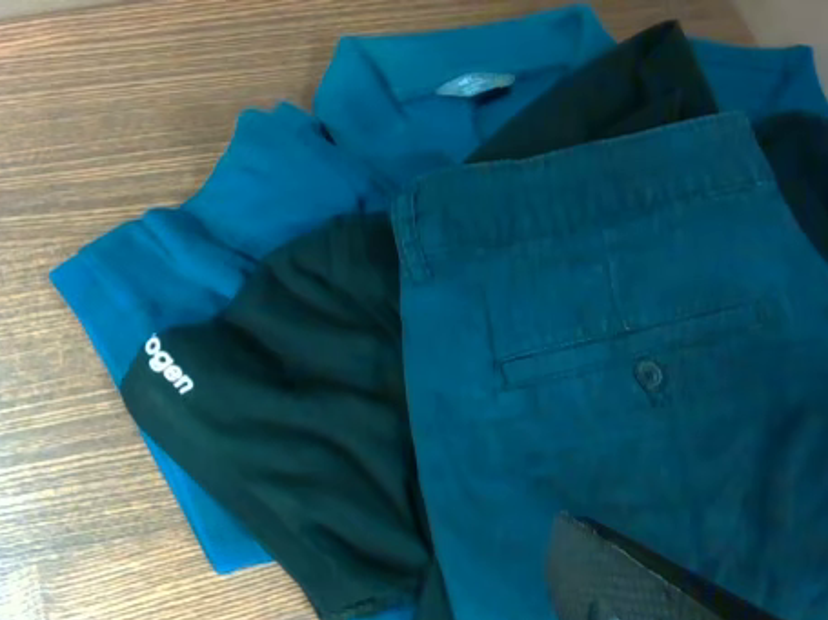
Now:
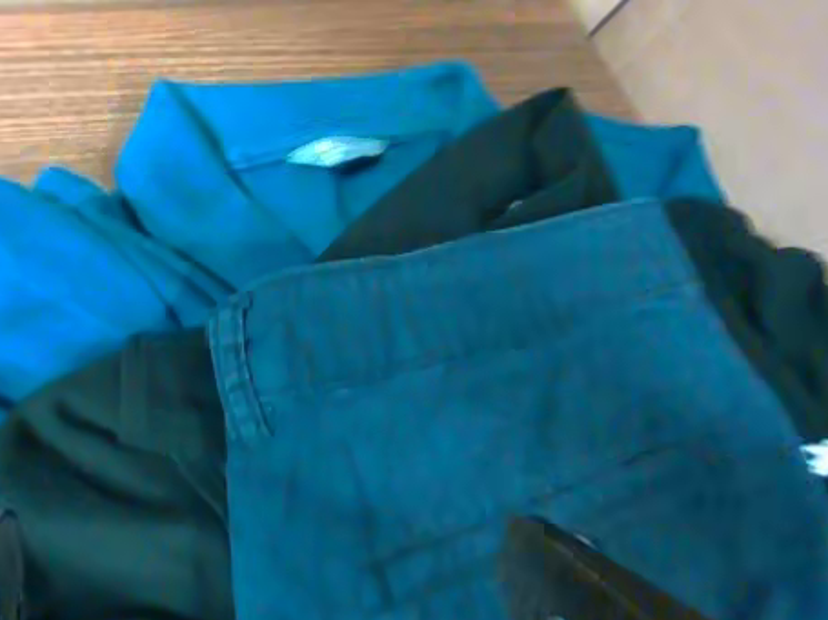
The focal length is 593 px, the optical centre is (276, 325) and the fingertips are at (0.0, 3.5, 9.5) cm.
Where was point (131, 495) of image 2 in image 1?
[335, 318]
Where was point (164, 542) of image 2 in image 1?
[355, 347]
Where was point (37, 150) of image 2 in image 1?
[258, 91]
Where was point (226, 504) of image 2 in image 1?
[399, 320]
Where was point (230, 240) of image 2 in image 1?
[396, 152]
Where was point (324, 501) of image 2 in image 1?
[465, 321]
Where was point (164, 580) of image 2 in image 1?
[355, 369]
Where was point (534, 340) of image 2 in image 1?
[624, 222]
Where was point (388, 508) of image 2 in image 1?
[507, 329]
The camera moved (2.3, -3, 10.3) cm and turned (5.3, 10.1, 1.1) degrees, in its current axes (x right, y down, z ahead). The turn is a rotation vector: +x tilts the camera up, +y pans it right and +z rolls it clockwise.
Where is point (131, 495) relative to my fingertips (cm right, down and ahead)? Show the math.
Same point in image 1: (335, 318)
Lens distortion: small
With the camera's turn undone = (335, 318) rotated by (-5.3, -10.1, -1.1) degrees = (231, 373)
Disparity in y = 373 − 495 = -122 px
Pixels from centre = 373 − 325 = 48 px
Depth = (focal length × move down − pixels from centre × move ahead) / disparity = (593 × (-3) − 48 × 10.3) / (-122) = (-1779 − 494.4) / (-122) = -2273.4 / (-122) = 18.6 cm
Right of the camera = (x − centre x) × depth / focal length = (131 − 276) × 18.6 / 593 = -4.5 cm
Down from the camera = (y − centre y) × depth / focal length = (495 − 325) × 18.6 / 593 = 5.3 cm
From the fingertips = (right, down, depth) − fingertips = (-4.5, 5.3, 18.6) − (0.0, 3.5, 9.5) = (-4.5, 1.8, 9.1) cm
Between the fingers? no
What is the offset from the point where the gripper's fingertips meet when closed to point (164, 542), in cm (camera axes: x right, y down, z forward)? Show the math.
Same point in image 1: (355, 347)
Lens distortion: small
With the camera's turn undone = (355, 347) rotated by (-5.3, -10.1, -1.1) degrees = (251, 401)
Disparity in y = 401 − 542 = -141 px
Pixels from centre = 401 − 325 = 76 px
Depth = (focal length × move down − pixels from centre × move ahead) / disparity = (593 × (-3) − 76 × 10.3) / (-141) = (-1779 − 782.8) / (-141) = -2561.8 / (-141) = 18.2 cm
Right of the camera = (x − centre x) × depth / focal length = (164 − 276) × 18.2 / 593 = -3.4 cm
Down from the camera = (y − centre y) × depth / focal length = (542 − 325) × 18.2 / 593 = 6.7 cm
From the fingertips = (right, down, depth) − fingertips = (-3.4, 6.7, 18.2) − (0.0, 3.5, 9.5) = (-3.4, 3.2, 8.7) cm
Between the fingers? no
